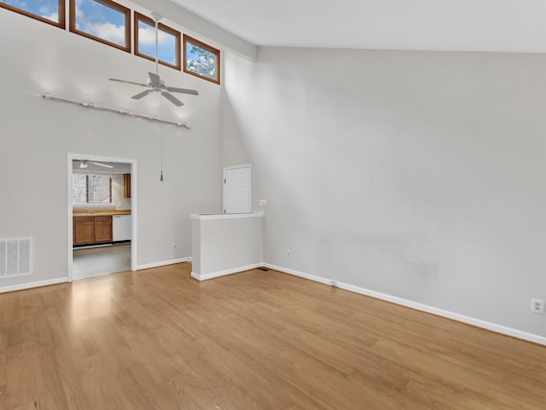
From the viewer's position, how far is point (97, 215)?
24.5 ft

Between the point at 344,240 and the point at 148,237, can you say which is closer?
the point at 344,240

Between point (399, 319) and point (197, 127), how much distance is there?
5199 mm

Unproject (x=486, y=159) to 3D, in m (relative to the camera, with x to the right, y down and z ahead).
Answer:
(2.26, -0.48, 2.85)

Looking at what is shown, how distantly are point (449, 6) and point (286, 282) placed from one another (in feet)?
12.5

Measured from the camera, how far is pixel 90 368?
218cm

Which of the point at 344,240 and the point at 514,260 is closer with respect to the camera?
the point at 514,260

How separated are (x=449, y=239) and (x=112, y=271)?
5459 millimetres

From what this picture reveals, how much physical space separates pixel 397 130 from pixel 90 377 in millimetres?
4020

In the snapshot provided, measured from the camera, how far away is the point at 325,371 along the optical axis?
2.15m

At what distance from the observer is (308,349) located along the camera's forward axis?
245 cm

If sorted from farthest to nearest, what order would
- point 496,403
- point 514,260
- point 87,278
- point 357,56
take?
point 87,278
point 357,56
point 514,260
point 496,403

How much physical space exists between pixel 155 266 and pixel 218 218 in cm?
178

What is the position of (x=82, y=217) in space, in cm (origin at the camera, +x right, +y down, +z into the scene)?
(-505, 33, 725)

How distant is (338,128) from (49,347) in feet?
13.9

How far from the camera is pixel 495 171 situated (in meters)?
2.80

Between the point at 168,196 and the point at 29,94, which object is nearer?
the point at 29,94

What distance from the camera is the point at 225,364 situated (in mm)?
2244

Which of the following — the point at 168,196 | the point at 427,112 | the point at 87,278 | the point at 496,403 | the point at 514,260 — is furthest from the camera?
the point at 168,196

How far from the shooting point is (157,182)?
544 centimetres

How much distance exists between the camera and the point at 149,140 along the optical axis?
5.30 m

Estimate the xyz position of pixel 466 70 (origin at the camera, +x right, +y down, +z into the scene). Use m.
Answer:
(2.12, -1.47, 2.94)

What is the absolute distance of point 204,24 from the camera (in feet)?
13.4
